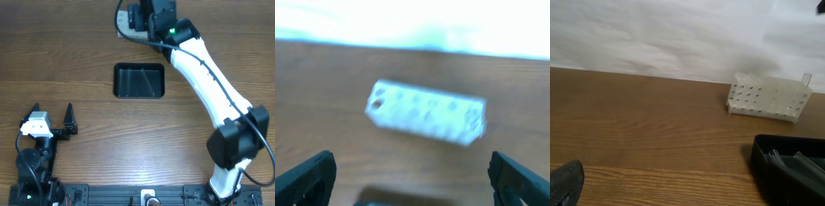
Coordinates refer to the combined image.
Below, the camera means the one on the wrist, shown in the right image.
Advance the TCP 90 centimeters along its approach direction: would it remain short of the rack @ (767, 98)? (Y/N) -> N
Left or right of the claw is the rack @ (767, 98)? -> Easy: right.
